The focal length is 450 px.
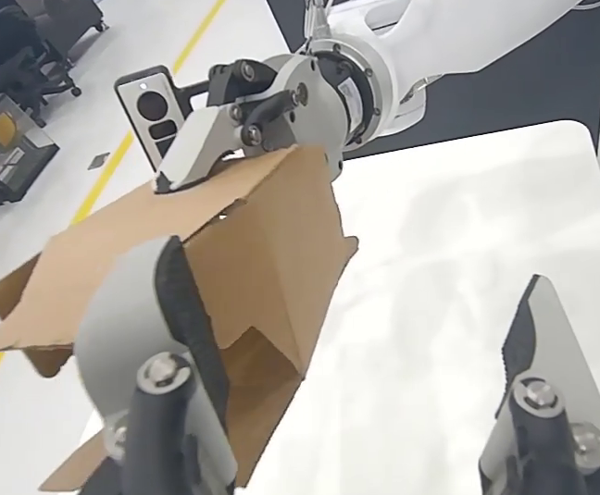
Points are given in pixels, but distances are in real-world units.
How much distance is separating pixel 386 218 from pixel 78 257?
0.424m

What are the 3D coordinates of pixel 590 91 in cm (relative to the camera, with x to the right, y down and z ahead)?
(72.1, -39.5, 103.6)

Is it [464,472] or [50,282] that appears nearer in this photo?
[50,282]

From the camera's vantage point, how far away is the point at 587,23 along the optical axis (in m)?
0.920

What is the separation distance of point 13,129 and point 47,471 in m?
2.211

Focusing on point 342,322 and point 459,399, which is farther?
point 342,322

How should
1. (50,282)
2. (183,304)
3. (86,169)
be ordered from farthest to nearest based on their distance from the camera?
(86,169), (50,282), (183,304)

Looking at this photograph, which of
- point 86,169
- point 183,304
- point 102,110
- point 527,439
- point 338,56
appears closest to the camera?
point 527,439

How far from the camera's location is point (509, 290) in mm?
412

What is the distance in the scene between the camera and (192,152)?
0.194 metres

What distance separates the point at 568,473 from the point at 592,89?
49.55 inches

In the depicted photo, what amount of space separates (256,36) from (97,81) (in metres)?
1.440

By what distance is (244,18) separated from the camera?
3079 mm

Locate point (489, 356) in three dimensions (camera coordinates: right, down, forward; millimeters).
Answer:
(173, 100, 383)

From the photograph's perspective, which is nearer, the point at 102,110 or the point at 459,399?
the point at 459,399

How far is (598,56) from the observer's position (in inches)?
38.14

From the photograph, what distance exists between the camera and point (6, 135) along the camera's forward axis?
9.179ft

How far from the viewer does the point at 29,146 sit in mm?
2891

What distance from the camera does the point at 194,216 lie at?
0.518 ft

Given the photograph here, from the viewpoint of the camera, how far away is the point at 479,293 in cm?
42.4

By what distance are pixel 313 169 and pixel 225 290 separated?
0.277 ft

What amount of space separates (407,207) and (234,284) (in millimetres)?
412

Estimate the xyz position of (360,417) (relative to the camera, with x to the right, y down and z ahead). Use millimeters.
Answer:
(57, 160, 404)
